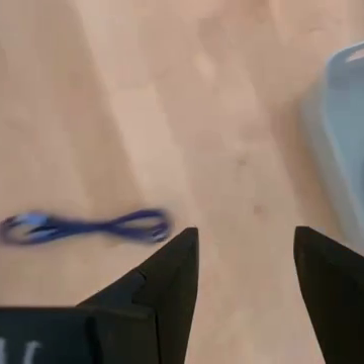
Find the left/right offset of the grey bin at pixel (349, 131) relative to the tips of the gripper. Maybe 12.6 cm to the right.
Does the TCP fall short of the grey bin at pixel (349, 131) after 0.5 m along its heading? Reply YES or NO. NO
